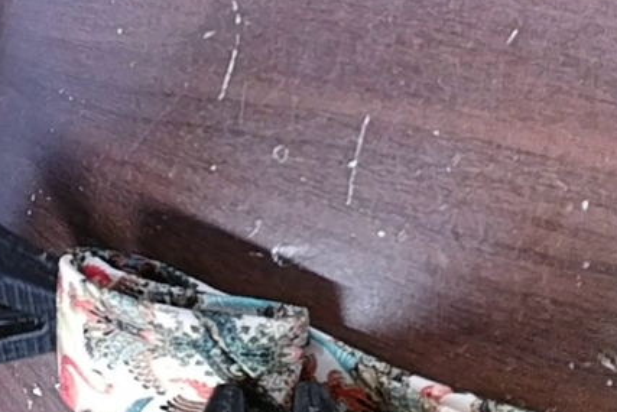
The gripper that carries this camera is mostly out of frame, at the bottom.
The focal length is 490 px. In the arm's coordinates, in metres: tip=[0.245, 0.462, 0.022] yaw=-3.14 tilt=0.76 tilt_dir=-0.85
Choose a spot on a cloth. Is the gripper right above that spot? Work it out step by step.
Cloth: pixel (149, 338)
Spot straight below the gripper: (269, 405)
Error right in the image ≈ -0.019 m
Error up in the image ≈ 0.015 m
Image right, in the arm's axes = (cos(yaw), sin(yaw)) = (cos(-3.14), sin(-3.14)) = (-1.000, -0.002)
Image up, in the arm's axes = (-sin(yaw), cos(yaw)) = (0.002, -1.000)
Move = error right × image right + error up × image up = -0.019 × (-1.000, -0.002) + 0.015 × (0.002, -1.000) = (0.019, -0.015) m
New position = tip + move = (0.245, 0.462) + (0.019, -0.015) = (0.264, 0.447) m
Length of the move = √(0.019² + (-0.015)²) = 0.024 m
Lined up (within 0.02 m)? 0.024 ≥ 0.02, so no
